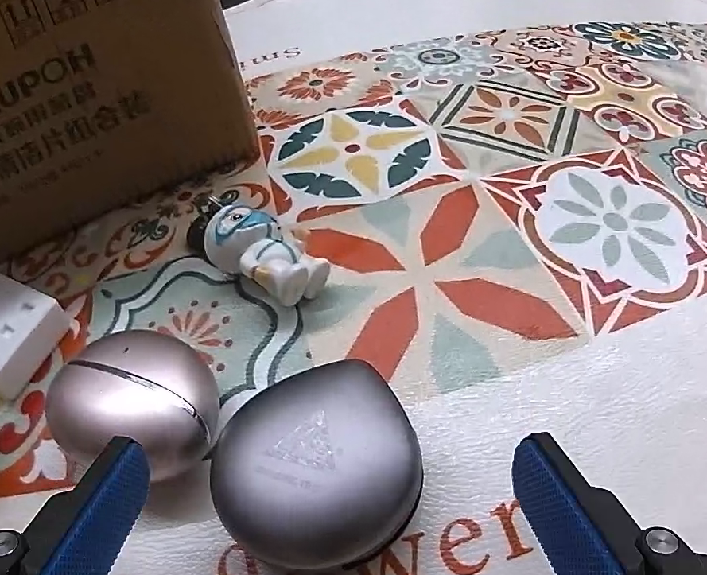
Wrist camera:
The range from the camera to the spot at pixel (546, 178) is 212 mm.
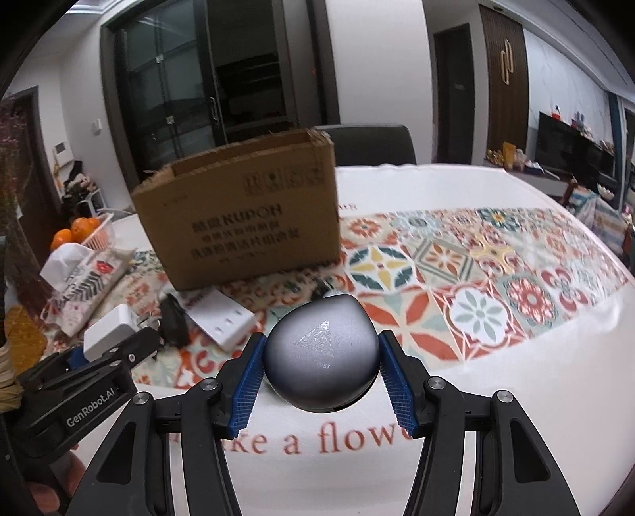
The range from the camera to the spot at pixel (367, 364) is 95 mm.
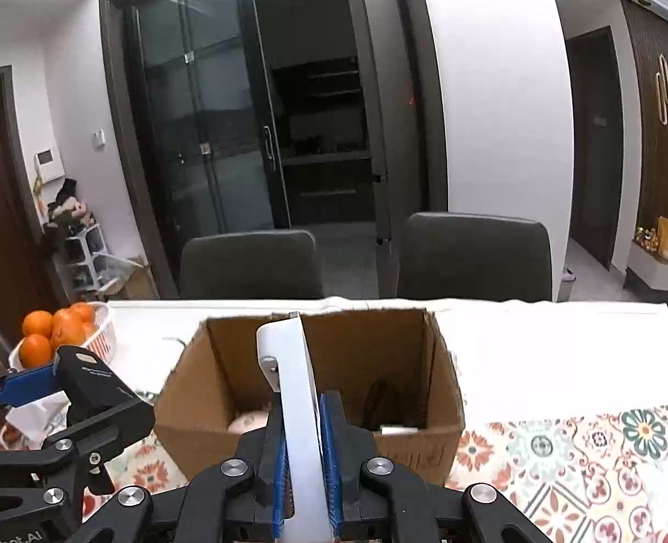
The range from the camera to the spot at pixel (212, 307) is 692 mm.
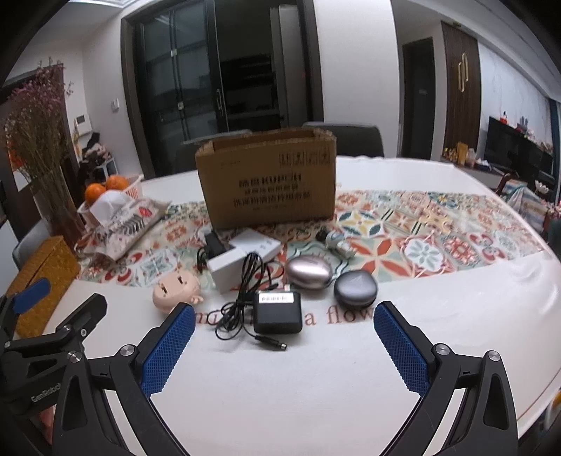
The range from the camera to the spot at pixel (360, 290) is 233 mm.
